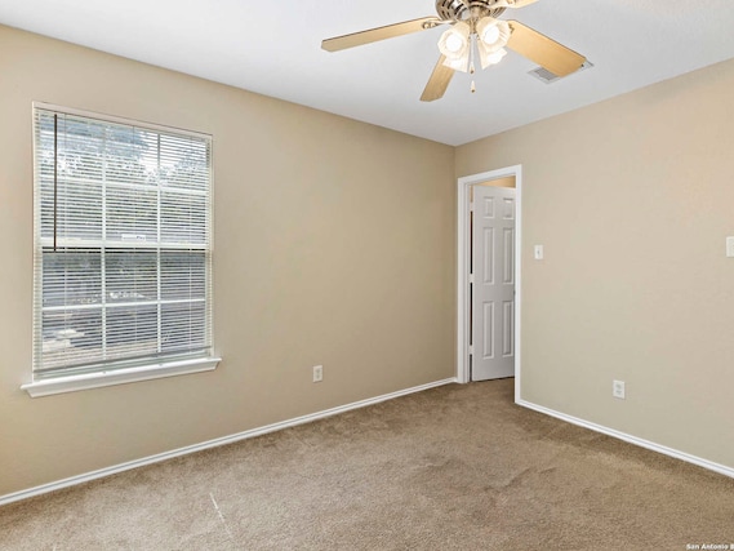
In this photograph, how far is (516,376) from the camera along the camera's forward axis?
3.55 metres

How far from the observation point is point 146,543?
1.88 m

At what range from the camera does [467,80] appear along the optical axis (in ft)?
8.73

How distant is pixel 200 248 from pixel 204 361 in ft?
2.44

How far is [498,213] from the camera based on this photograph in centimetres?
428

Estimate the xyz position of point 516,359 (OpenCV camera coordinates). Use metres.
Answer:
(1.32, 0.74, 3.58)

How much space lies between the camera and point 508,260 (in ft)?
14.4

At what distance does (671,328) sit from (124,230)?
11.3ft

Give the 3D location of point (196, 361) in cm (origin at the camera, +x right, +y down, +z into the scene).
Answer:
(-110, 56, 274)

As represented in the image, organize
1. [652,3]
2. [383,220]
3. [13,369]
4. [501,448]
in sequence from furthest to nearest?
[383,220]
[501,448]
[13,369]
[652,3]

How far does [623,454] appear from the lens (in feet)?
8.53

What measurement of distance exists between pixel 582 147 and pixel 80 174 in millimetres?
3313

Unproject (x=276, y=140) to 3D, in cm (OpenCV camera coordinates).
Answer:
(-66, -99, 306)

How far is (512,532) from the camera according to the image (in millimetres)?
1877

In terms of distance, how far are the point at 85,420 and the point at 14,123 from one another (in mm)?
1627

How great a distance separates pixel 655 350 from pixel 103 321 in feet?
11.3

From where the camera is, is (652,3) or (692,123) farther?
(692,123)

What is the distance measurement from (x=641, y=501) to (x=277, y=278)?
258 centimetres

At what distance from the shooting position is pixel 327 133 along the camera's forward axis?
3.30 metres

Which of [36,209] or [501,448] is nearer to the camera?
[36,209]

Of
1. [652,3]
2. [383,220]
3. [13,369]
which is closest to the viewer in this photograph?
[652,3]

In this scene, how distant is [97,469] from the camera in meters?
2.43
